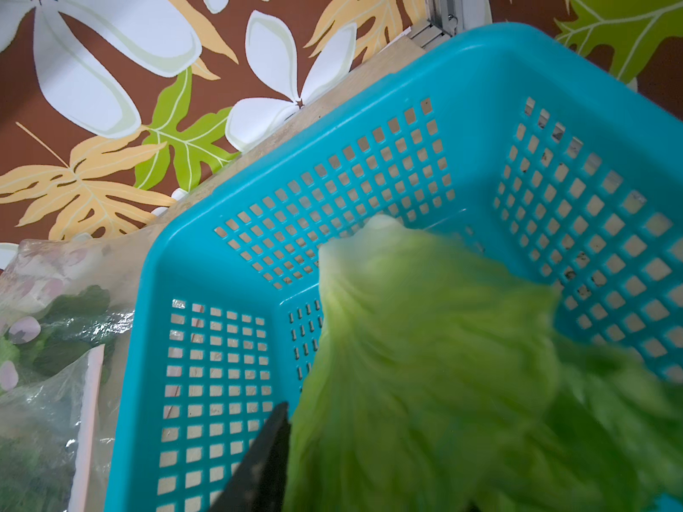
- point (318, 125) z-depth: 0.179 m
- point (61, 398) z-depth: 0.247 m
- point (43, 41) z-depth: 0.291 m
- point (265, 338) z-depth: 0.237 m
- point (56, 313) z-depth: 0.285 m
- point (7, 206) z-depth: 0.391 m
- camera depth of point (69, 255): 0.319 m
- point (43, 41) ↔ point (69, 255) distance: 0.208 m
